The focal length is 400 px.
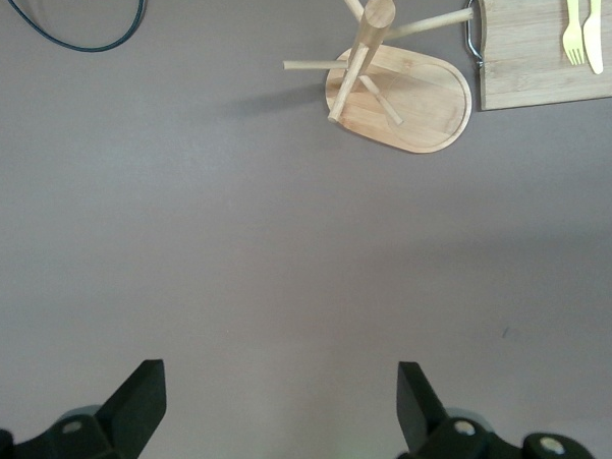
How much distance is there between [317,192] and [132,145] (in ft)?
0.970

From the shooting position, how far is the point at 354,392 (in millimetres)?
670

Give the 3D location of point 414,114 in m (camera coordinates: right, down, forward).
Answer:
(0.161, -0.170, 0.585)

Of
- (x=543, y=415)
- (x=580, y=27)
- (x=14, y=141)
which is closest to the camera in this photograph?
(x=580, y=27)

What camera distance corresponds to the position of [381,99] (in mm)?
468

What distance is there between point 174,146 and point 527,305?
0.620 m

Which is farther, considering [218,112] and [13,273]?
[13,273]

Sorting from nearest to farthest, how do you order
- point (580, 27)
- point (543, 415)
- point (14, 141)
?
point (580, 27) → point (14, 141) → point (543, 415)

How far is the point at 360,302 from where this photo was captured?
643 millimetres

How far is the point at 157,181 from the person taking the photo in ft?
2.032

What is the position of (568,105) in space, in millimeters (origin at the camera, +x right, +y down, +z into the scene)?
(392, -185, 587)

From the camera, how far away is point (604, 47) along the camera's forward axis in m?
0.557

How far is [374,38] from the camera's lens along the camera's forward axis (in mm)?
335

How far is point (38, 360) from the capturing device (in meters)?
0.673

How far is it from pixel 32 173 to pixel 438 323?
696 millimetres

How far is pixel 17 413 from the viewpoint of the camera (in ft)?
2.267

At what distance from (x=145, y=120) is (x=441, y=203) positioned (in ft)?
1.558

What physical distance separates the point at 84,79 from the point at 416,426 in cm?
67.0

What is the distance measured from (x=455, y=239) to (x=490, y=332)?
0.557ft

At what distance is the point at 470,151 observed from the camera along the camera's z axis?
23.67 inches

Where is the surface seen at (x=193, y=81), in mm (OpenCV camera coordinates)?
(-168, -222, 595)

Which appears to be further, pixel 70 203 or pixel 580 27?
pixel 70 203

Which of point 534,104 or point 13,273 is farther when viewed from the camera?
point 13,273
